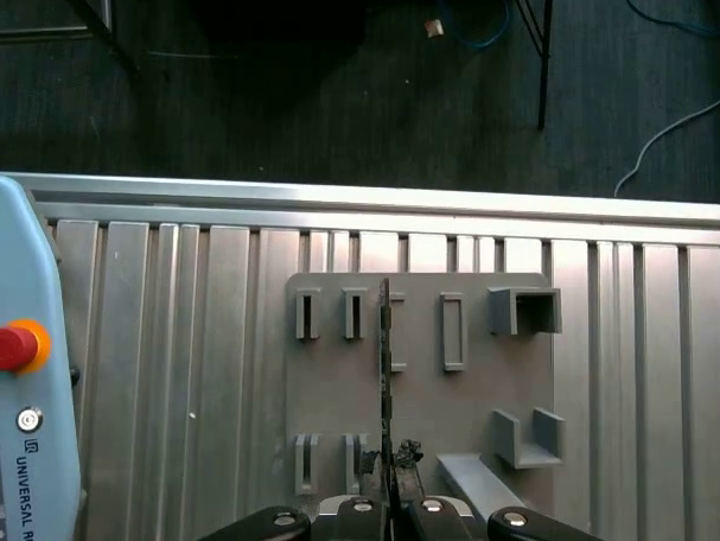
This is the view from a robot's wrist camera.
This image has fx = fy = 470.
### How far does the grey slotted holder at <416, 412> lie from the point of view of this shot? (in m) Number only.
0.359

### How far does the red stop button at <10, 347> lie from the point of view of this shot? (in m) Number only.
0.294

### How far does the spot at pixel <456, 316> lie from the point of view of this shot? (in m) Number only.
0.359

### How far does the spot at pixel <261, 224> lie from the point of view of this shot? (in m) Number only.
0.370

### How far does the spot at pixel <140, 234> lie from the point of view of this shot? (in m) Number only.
0.363

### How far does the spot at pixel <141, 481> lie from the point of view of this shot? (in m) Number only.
0.348

